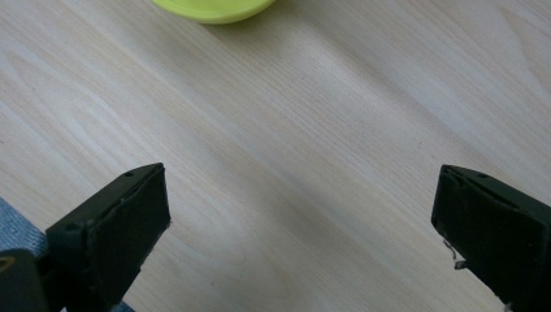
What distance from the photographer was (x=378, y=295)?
15.1 centimetres

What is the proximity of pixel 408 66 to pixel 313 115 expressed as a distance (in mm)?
58

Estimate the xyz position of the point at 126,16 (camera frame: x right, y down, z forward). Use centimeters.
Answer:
(-8.3, -7.8, 15.7)

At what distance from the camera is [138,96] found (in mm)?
156

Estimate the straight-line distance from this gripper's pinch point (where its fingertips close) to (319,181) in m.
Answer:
0.04

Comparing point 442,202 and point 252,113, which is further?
point 252,113

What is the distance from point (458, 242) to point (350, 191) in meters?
0.07

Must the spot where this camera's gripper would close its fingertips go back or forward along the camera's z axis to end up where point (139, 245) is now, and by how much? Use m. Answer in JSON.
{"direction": "back", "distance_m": 0.036}

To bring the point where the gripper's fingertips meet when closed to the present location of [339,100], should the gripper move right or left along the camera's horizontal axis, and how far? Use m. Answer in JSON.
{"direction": "right", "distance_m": 0.026}

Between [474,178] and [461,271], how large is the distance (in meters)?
0.10

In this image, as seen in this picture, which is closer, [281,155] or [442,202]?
[442,202]

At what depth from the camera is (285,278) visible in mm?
153

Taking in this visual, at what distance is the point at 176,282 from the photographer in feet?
0.51

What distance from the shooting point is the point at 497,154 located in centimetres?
15.1

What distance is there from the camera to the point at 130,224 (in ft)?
0.24

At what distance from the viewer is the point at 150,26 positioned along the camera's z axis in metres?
0.16

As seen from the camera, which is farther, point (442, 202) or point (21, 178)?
point (21, 178)

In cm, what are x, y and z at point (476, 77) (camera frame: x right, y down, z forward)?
(10.9, -4.3, 15.2)

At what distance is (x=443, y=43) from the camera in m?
0.15

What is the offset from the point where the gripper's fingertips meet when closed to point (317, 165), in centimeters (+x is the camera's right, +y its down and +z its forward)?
(1.4, -0.1, 4.1)

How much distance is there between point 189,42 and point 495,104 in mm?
171

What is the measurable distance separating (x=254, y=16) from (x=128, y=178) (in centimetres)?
11.6

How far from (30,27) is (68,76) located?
0.115 feet

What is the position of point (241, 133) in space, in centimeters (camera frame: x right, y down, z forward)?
(-1.9, -1.2, 15.4)

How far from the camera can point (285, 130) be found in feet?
0.51
